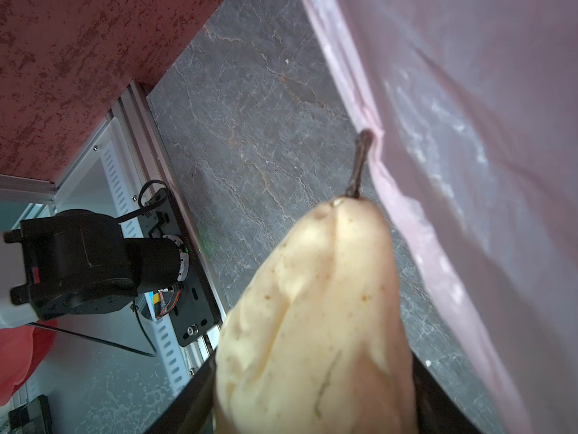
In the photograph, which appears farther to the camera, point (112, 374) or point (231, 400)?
point (112, 374)

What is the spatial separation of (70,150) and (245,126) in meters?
0.405

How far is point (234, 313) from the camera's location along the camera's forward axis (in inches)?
2.99

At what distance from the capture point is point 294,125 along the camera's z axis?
284 mm

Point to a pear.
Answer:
(320, 320)

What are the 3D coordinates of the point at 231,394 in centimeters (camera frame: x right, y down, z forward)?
(-1.4, 4.2, 6.4)

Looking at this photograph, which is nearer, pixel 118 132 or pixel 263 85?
pixel 263 85

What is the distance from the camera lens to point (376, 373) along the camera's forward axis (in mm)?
59

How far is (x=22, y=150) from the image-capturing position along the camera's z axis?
18.00 inches

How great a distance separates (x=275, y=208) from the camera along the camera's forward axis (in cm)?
28.9

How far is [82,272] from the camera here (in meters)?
0.223

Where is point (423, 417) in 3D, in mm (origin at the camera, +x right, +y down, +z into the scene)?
(34, 47, 59)

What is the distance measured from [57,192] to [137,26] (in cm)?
36.1

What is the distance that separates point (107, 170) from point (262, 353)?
0.509 m

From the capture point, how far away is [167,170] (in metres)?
0.384

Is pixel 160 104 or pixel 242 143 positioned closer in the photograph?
pixel 242 143

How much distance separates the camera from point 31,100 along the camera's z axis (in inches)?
15.80

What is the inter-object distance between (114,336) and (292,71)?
45.4 centimetres
